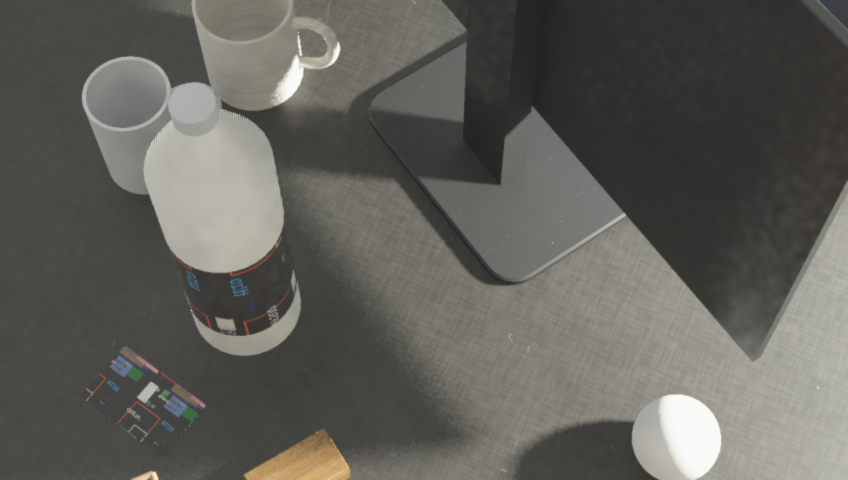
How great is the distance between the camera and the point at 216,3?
1261mm

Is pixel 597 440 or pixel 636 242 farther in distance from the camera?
pixel 636 242

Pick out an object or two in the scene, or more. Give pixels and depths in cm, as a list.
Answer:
- ball (676,438): 108.2 cm
- mug (128,105): 124.3 cm

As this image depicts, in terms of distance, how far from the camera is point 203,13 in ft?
4.091

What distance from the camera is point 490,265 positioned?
47.49 inches

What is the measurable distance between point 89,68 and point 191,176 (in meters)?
0.398

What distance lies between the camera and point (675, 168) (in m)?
0.997

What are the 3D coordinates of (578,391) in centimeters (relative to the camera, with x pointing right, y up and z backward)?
(12.3, -12.0, -116.7)

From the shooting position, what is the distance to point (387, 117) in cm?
127.1

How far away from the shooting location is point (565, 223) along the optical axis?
48.17 inches

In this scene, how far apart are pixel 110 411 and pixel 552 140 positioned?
0.432 metres

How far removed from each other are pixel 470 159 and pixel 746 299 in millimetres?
321

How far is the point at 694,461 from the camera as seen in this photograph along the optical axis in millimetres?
1085

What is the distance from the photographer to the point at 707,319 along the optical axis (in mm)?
1195

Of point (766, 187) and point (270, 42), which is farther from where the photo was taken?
point (270, 42)

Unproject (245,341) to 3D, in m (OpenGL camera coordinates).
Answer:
(-0.141, -0.080, -1.156)

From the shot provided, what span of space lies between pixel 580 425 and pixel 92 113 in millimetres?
466

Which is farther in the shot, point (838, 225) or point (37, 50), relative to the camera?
point (37, 50)
